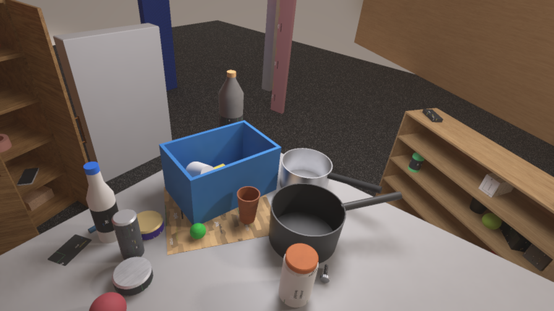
1. the depth at point (x=260, y=274)? Tell me briefly.
Looks like 30.8 in.
2. Please report the distance between the lens and the ball located at (x=198, y=231). Answer in a sentence.
I'd estimate 32.6 in.
3. The can located at (x=132, y=276) or the pot located at (x=314, y=168): which one is nearer the camera? Answer in a sentence.
Pretty sure it's the can.
4. Can you tell me which is farther away, point (x=182, y=189) or point (x=227, y=158)? Tell me briefly.
Farther: point (x=227, y=158)
5. Work out how far point (x=167, y=190) is from the camera's viewpoint. Answer in a sentence.
Point (x=167, y=190) sits about 39.2 in away.
6. depth from camera for point (x=195, y=234)
Tell me briefly.
Depth: 32.6 in.
